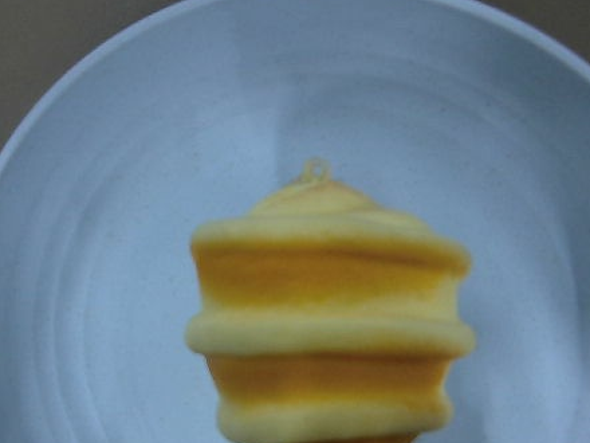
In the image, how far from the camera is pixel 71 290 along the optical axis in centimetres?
18.9

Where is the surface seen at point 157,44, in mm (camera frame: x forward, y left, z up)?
(161, 35, 45)

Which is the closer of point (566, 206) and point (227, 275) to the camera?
point (227, 275)

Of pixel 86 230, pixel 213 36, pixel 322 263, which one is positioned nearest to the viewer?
pixel 322 263

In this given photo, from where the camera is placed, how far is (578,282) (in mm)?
175

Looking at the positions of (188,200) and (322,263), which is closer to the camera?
(322,263)

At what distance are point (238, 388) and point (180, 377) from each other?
83 mm

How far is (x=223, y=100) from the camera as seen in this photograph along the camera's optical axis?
0.573ft

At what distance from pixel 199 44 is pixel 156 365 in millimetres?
98

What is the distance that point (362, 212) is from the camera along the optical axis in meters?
0.124

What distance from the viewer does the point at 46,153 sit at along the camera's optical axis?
17.0 cm

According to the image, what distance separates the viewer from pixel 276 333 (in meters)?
0.112

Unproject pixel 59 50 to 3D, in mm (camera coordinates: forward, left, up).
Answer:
(191, 72, 52)

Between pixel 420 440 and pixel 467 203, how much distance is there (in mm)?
72

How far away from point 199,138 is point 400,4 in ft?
0.215

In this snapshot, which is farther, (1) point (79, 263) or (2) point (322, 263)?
(1) point (79, 263)

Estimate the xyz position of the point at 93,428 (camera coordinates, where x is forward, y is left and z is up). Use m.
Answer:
(0.196, 0.065, -0.066)

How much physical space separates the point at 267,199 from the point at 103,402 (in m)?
0.103

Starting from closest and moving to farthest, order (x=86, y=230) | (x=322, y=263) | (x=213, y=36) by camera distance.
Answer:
(x=322, y=263) < (x=213, y=36) < (x=86, y=230)

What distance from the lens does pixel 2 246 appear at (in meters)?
0.175

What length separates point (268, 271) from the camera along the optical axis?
114 mm

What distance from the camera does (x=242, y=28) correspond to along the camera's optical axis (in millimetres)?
162

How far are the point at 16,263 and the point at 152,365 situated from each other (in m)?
0.051
